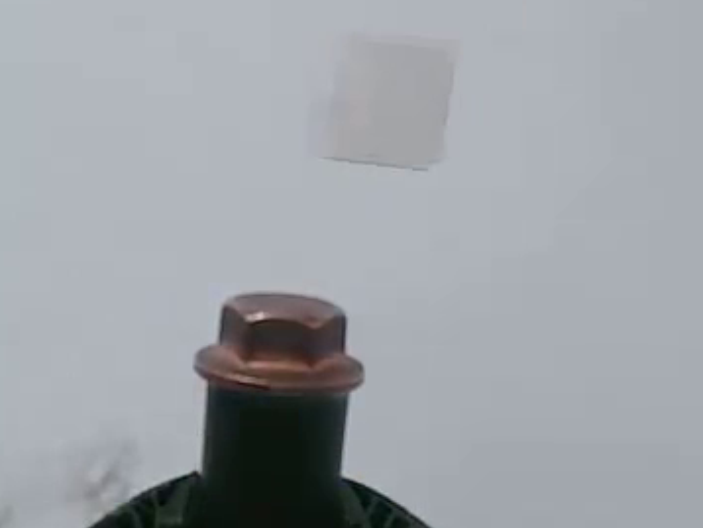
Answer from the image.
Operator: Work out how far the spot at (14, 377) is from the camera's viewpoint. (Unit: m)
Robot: 0.407
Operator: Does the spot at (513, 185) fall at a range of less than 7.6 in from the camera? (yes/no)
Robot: no
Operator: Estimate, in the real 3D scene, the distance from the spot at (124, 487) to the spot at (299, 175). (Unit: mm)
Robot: 164
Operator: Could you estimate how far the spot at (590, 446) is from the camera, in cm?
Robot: 39.8
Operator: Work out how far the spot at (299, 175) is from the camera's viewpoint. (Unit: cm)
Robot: 40.0
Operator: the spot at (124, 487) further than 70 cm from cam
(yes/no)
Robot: no
